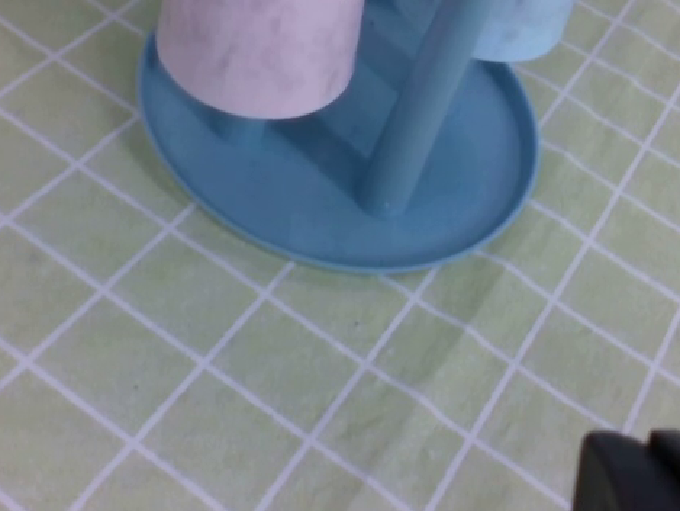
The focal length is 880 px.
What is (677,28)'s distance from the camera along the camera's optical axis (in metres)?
0.519

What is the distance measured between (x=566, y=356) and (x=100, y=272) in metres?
0.191

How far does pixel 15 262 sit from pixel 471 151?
0.696 ft

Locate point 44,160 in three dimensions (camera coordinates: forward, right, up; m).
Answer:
(0.356, -0.121, 0.039)

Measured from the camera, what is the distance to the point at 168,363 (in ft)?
1.050

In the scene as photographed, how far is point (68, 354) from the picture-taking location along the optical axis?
1.023 ft

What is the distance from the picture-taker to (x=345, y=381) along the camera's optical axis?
1.098 feet

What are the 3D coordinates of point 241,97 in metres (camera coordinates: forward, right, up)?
(0.314, -0.035, 0.056)

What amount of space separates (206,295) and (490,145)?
164 mm

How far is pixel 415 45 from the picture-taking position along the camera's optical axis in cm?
45.2

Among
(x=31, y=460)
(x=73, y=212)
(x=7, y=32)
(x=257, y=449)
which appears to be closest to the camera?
(x=31, y=460)

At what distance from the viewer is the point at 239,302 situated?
0.342 metres

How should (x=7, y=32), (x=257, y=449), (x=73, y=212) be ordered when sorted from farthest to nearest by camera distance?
(x=7, y=32) > (x=73, y=212) > (x=257, y=449)

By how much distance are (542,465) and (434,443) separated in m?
0.043

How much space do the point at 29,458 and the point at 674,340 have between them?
0.267 meters

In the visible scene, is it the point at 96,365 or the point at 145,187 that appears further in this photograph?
the point at 145,187

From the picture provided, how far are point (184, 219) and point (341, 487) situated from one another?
0.409 ft

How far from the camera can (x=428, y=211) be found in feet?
1.279

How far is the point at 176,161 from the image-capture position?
369 mm

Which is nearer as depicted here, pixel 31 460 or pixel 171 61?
pixel 31 460

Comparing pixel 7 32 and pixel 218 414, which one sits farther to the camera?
pixel 7 32

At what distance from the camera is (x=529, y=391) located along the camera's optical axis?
353 millimetres

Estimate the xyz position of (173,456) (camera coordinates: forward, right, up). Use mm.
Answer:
(301, -58, -69)
